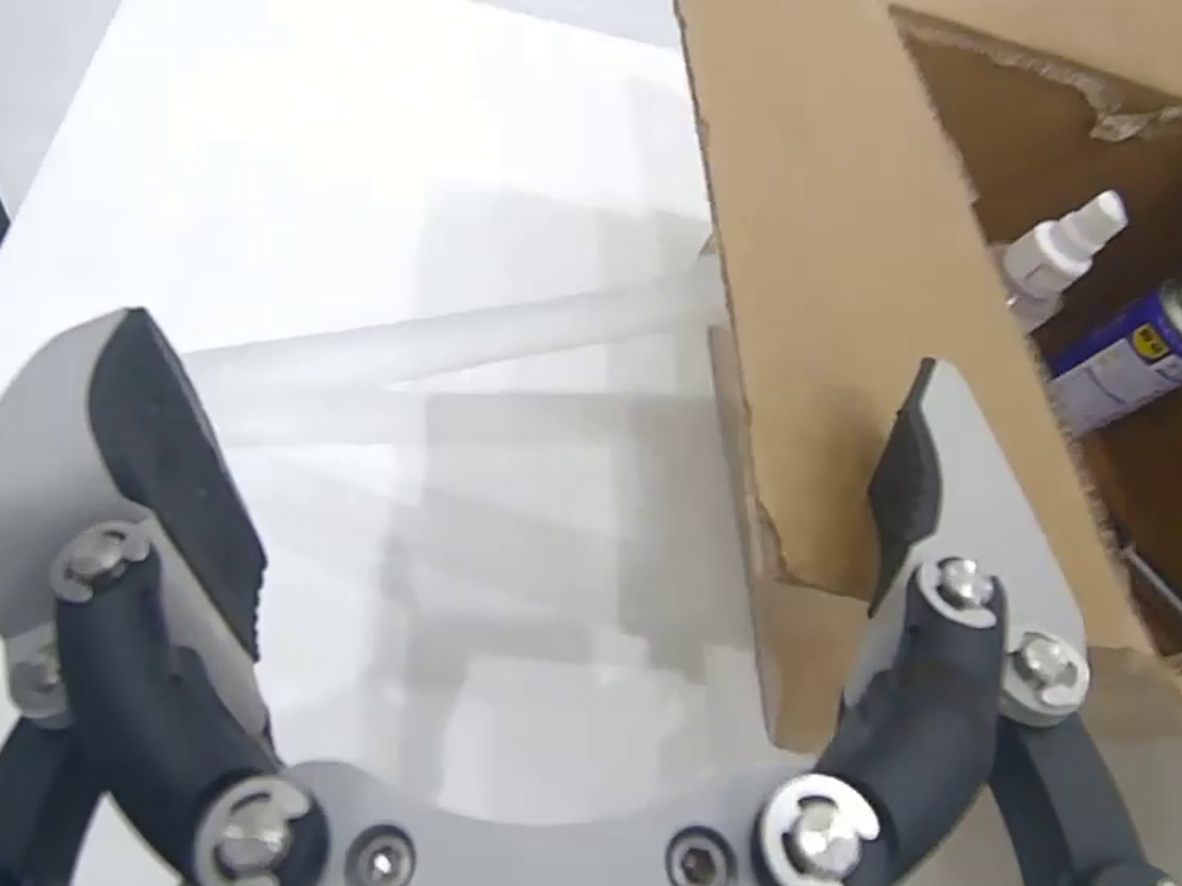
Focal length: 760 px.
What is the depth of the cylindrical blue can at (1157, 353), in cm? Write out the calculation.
Physical size ≈ 4.3 cm
Edges: (1129, 306), (1178, 387)
Size in pixels = √((1178 − 1129)² + (387 − 306)²) = 95 px
Distance from the camera = focal length × physical size ÷ size in pixels = 760 × 4.3 ÷ 95 = 34.4 cm
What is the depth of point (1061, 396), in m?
0.387
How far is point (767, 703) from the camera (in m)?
0.288
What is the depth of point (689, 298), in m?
0.243
